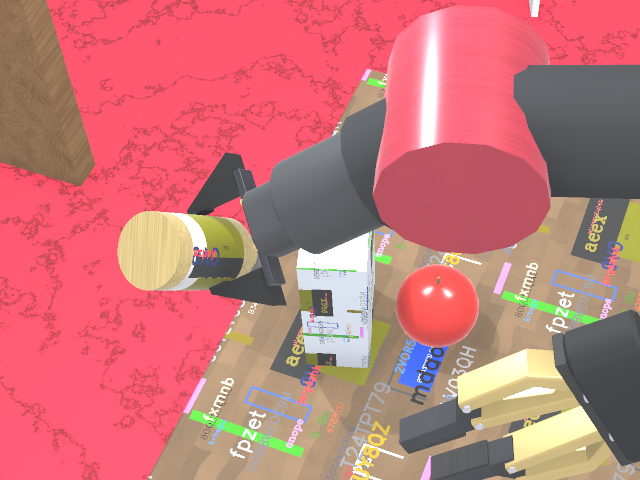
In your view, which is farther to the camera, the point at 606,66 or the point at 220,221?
the point at 220,221

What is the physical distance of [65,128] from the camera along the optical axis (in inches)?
88.35

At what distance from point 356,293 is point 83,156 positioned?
140.4cm

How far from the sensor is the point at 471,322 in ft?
3.675

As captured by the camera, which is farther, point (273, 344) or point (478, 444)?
point (273, 344)

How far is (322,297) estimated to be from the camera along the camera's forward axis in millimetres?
1056

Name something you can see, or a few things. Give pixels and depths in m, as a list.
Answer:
- bottle [184,251]: 0.813 m

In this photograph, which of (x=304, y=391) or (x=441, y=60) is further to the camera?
(x=304, y=391)

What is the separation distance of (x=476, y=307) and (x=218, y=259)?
356 millimetres

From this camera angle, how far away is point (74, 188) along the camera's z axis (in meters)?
2.371

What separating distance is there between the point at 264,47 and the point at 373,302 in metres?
1.500

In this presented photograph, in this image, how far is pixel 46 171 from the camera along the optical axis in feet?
7.788

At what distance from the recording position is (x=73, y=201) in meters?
2.350

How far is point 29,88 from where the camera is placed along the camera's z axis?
2.172 metres

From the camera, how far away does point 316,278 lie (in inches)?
40.68

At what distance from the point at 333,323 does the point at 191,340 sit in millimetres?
1086

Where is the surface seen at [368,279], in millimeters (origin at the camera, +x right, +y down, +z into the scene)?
(43, 35, 1061)

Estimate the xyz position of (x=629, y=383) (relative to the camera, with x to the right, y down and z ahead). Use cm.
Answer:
(15.4, 7.2, 59.5)
